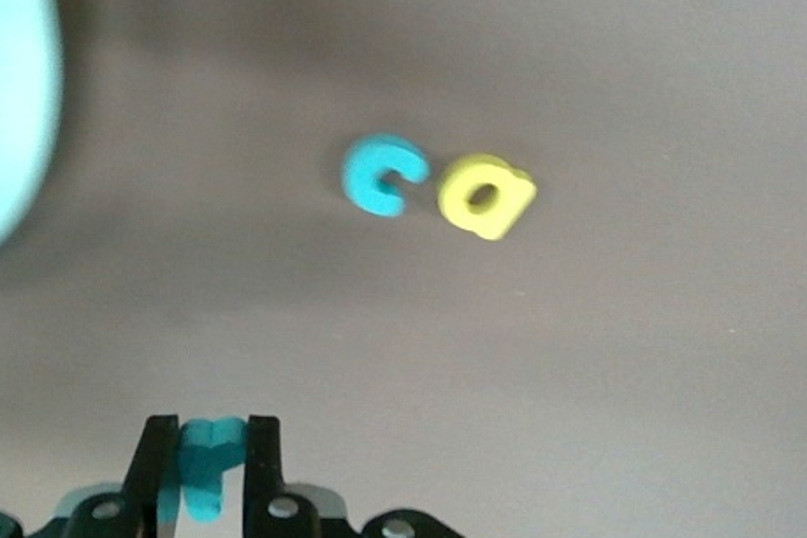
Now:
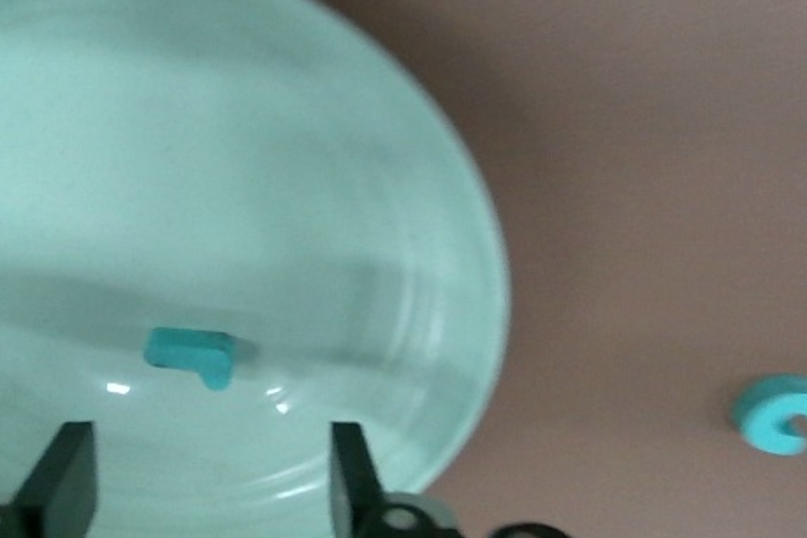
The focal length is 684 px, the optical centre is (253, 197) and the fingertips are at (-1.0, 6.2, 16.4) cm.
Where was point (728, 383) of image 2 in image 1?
[332, 146]
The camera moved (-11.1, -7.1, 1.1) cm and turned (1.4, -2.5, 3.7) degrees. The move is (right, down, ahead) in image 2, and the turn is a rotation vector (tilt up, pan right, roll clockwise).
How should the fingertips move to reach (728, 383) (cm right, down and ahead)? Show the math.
Match in image 1: (332, 146)
Lens distortion: small
Corrected for the turn = (332, 146) rotated by (-1.4, 2.5, -3.7) degrees = (359, 157)
Shift in x = 359 − 728 = -369 px
Pixels from centre = 359 − 253 = 106 px
Depth = (focal length × move right − pixels from centre × move ahead) ÷ shift = (684 × (-11.1) − 106 × 1.1) ÷ (-369) = (-7592.4 − 116.6) ÷ (-369) = -7709 ÷ (-369) = 20.9 cm
Right of the camera ≈ 14.7 cm
Down from the camera ≈ 5.7 cm
From the fingertips = (right, down, depth) − fingertips = (14.7, 5.7, 20.9) − (-1.0, 6.2, 16.4) = (15.7, -0.5, 4.5) cm
Between the fingers? no
